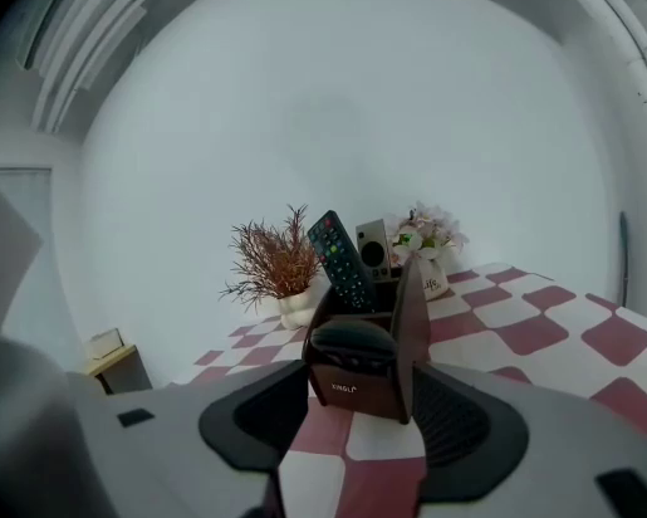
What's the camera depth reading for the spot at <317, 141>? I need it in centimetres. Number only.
47.1
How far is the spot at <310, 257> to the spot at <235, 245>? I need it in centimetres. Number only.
30.6
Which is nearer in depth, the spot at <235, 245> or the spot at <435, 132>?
spot at <435, 132>
